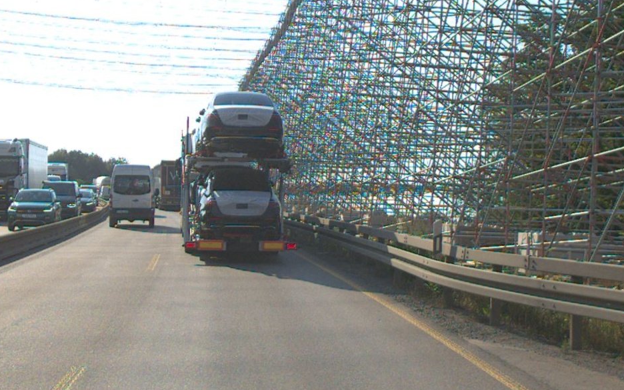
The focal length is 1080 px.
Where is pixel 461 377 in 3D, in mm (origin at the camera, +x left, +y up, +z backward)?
(-1296, -1507, -9437)

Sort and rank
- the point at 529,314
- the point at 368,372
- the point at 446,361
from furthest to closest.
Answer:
the point at 529,314, the point at 446,361, the point at 368,372

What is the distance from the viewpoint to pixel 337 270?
21924 millimetres

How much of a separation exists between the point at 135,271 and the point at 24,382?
40.4 ft

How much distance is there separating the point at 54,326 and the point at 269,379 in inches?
156

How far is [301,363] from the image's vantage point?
10.0 meters

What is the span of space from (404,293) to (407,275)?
3017mm

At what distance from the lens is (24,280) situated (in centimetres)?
1822

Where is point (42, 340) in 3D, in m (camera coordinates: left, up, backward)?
(2.76, -1.42, -10.92)

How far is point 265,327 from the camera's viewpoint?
12.6 m

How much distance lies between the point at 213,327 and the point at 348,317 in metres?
2.04

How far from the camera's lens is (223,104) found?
78.6ft

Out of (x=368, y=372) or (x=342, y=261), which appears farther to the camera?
(x=342, y=261)

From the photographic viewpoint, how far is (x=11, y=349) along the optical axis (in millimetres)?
10305

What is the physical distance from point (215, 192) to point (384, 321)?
35.8 feet

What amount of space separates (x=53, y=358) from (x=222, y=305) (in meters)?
5.39

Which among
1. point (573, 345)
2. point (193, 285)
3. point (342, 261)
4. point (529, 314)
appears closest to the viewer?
point (573, 345)

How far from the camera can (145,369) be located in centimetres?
936

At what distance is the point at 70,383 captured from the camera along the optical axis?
8.64m

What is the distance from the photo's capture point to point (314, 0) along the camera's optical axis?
67.7 meters

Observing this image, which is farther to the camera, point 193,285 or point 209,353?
point 193,285

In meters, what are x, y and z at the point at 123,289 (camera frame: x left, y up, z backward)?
(3.02, -1.44, -17.09)

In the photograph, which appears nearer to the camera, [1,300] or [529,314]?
[529,314]
